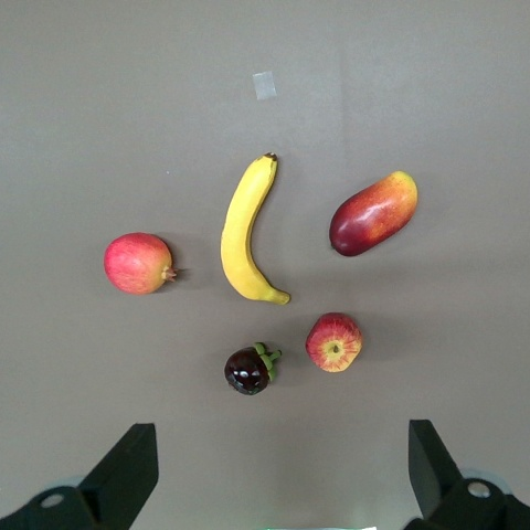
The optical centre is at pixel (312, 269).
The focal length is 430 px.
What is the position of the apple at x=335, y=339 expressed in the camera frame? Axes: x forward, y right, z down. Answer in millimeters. (522, 27, 85)
